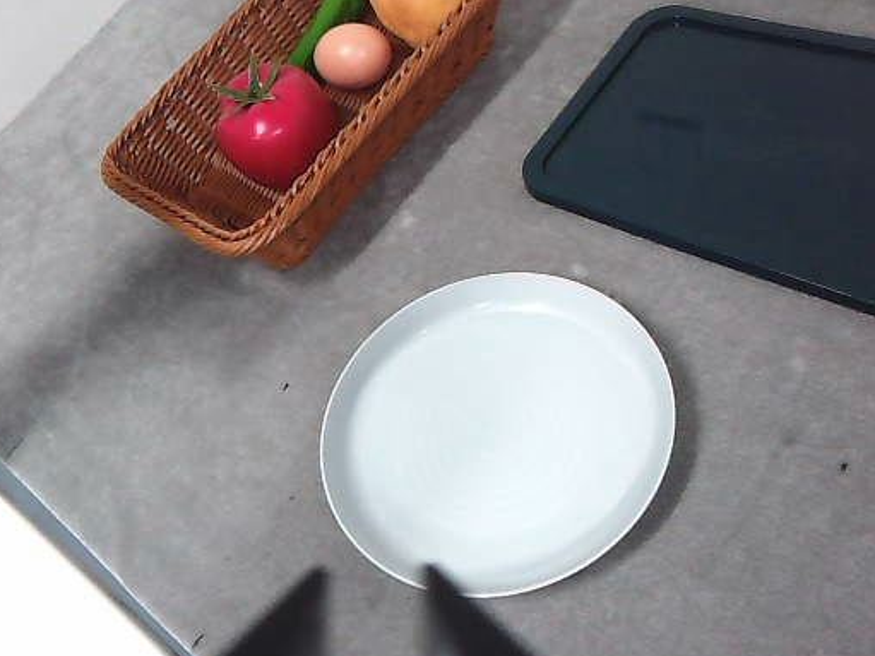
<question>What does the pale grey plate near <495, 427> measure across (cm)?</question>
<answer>18.5</answer>
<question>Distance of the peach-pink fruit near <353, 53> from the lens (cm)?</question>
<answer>54.0</answer>
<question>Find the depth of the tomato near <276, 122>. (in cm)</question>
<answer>49.1</answer>
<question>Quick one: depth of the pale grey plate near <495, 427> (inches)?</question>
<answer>16.3</answer>
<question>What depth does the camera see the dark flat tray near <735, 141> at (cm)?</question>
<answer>44.1</answer>
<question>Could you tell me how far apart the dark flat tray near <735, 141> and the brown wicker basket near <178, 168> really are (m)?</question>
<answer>0.389</answer>
